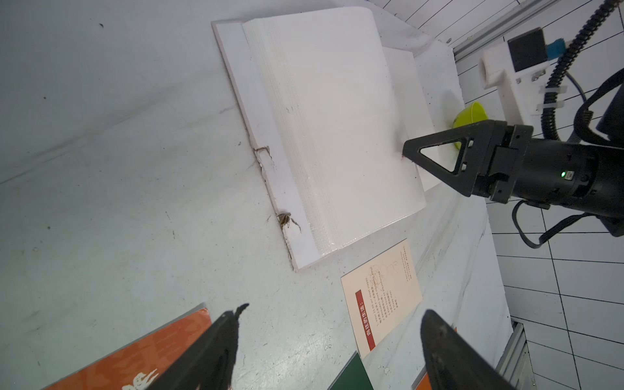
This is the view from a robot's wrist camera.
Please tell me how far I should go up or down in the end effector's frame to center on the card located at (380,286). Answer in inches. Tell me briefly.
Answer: Move 5.7 inches down.
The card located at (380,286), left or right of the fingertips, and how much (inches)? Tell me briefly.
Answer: From here, 3.1 inches right.
